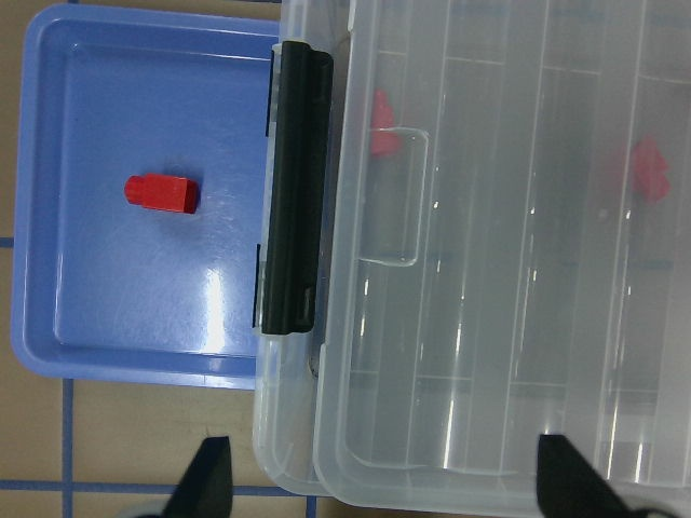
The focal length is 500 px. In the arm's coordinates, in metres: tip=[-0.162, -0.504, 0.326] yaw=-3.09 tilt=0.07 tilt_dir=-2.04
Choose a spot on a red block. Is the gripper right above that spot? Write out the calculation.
Red block: pixel (152, 191)
Spot straight below the gripper: (350, 303)
Offset right in the picture ≈ -0.175 m
Offset up in the picture ≈ 0.107 m
Picture right, in the arm's axes = (cos(yaw), sin(yaw)) = (cos(-3.09), sin(-3.09)) = (-0.999, -0.052)
Picture up, in the arm's axes = (-sin(yaw), cos(yaw)) = (0.052, -0.999)
Move = offset right × picture right + offset up × picture up = -0.175 × (-0.999, -0.052) + 0.107 × (0.052, -0.999) = (0.180, -0.098) m
Target = tip + move = (-0.162, -0.504) + (0.180, -0.098) = (0.018, -0.602) m
Distance to move = √(0.180² + (-0.098)²) = 0.205 m
Lined up (within 0.02 m)? 0.205 ≥ 0.02, so no
